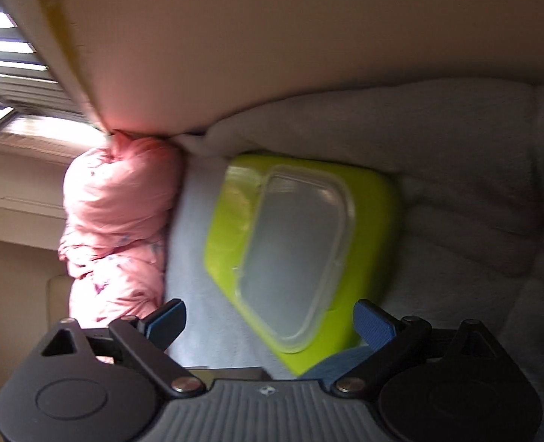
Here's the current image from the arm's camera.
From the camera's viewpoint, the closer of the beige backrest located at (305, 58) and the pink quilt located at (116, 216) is the beige backrest.
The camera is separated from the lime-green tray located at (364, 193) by 0.235 m.
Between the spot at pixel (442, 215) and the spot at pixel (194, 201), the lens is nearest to the spot at pixel (442, 215).
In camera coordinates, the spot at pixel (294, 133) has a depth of 0.280 m.
